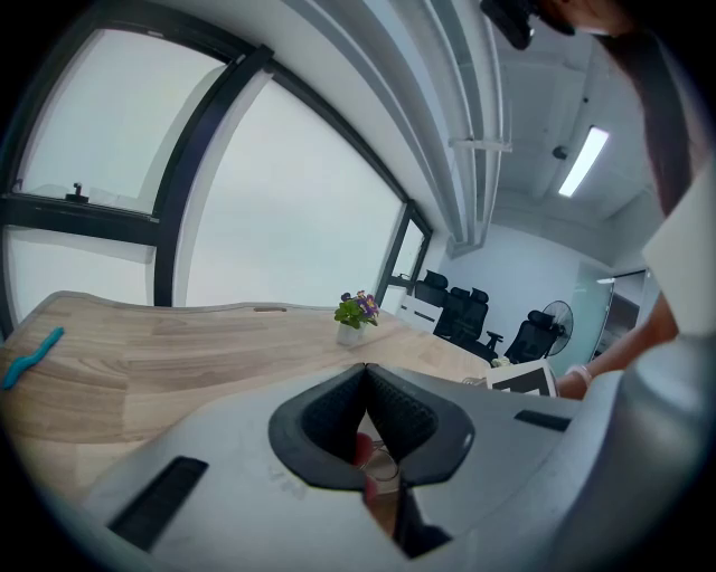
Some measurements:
Which is closer: the spot at (430, 316), the spot at (219, 337)? the spot at (219, 337)
Say which is more distant from the camera: the spot at (382, 283) or the spot at (394, 148). the spot at (382, 283)
The spot at (339, 241) vs the spot at (463, 332), which is nearer the lens? the spot at (339, 241)
What's the depth to the spot at (356, 200)? about 3.9ft
